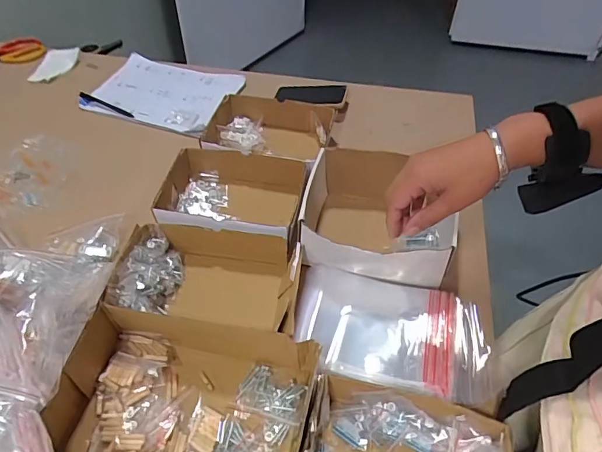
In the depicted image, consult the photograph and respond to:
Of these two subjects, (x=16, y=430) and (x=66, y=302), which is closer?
(x=16, y=430)

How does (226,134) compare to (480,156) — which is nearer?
(480,156)

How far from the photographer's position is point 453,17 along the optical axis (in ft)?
7.284

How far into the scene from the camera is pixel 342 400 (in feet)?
1.720

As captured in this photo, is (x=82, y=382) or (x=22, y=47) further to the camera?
(x=22, y=47)

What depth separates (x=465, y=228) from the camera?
623 mm

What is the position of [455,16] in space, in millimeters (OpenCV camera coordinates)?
(771, -1044, 2217)

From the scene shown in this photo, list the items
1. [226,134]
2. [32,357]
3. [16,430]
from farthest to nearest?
1. [226,134]
2. [32,357]
3. [16,430]

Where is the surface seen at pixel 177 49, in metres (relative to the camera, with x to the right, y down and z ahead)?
(-0.467, -0.665, 1.674)

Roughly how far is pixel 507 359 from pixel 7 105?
1.000 m

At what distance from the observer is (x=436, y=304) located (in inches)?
24.10

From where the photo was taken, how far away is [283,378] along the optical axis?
55.3cm

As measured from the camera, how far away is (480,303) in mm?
657

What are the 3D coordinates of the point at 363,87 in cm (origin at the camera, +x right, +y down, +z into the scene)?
(12.7, -28.3, 90.8)

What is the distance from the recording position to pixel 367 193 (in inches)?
29.67

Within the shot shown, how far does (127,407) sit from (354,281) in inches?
13.25

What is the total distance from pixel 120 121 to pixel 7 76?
26.9cm

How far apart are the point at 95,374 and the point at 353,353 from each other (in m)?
0.317

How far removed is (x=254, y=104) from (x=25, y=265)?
1.487 feet

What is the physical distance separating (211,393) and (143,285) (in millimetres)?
166

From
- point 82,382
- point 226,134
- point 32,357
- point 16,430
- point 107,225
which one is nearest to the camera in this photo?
point 16,430

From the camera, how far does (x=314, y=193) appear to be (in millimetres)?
753

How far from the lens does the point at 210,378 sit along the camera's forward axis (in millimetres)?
554
